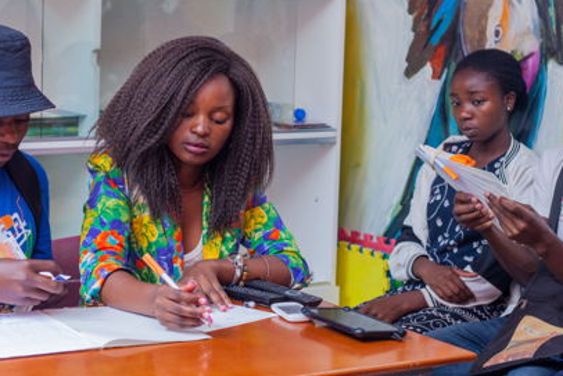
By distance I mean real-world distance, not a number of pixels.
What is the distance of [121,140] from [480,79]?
1.47 metres

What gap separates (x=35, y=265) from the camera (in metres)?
2.59

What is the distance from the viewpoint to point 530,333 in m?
3.57

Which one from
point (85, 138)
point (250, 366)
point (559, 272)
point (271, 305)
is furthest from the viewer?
point (85, 138)

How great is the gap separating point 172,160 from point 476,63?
1.46 metres

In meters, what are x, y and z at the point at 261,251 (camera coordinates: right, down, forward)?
(-0.05, 0.16, 3.12)

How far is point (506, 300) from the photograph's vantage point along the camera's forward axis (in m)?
3.95

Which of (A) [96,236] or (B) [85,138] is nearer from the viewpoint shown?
(A) [96,236]

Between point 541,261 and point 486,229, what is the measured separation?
0.74 ft

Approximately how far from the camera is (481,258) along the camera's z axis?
3.94 meters

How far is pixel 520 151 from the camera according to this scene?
401cm

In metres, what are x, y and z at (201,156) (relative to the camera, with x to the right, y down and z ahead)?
(-0.19, -0.08, 2.98)

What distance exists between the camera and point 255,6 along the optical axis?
15.5ft

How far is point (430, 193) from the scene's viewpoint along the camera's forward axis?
409 centimetres

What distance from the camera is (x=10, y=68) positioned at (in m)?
2.88

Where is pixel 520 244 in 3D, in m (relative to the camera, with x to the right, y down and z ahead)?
(0.70, 0.17, 3.73)

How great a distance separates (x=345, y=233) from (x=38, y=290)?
2489mm

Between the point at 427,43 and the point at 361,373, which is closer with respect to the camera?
the point at 361,373

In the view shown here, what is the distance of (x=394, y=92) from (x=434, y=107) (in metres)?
0.22

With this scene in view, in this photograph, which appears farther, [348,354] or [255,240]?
[255,240]

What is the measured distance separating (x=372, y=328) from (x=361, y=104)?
2.25m

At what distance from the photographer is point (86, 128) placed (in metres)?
4.28

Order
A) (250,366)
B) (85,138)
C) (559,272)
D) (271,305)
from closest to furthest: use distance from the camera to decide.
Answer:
(250,366) → (271,305) → (559,272) → (85,138)
